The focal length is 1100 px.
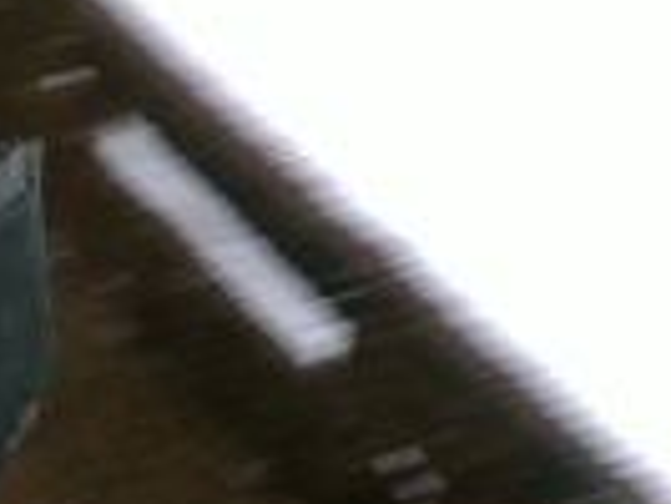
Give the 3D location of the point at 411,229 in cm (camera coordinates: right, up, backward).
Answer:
(2.5, 0.8, -35.7)

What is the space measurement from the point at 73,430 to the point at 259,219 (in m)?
0.12

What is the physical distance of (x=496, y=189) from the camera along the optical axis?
37.0cm

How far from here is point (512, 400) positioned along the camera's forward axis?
18.2 centimetres

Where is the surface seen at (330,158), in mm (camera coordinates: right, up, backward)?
(-2, 32, -371)

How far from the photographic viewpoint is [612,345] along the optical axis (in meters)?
0.34

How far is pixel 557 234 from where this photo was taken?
36.0 centimetres

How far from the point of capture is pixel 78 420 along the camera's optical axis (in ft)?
1.00

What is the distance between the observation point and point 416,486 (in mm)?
229

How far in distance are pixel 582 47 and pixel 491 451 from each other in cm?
25.9

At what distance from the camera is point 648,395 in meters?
0.33

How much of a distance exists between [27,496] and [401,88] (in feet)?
0.62

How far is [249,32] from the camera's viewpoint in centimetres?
40.5

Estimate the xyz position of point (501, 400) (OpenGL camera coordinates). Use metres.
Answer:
(0.028, -0.024, -0.184)

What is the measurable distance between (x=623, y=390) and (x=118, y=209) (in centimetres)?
15.7

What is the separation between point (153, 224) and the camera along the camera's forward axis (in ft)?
0.88

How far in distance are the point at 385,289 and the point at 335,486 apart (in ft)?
0.28

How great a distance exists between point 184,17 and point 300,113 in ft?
0.21
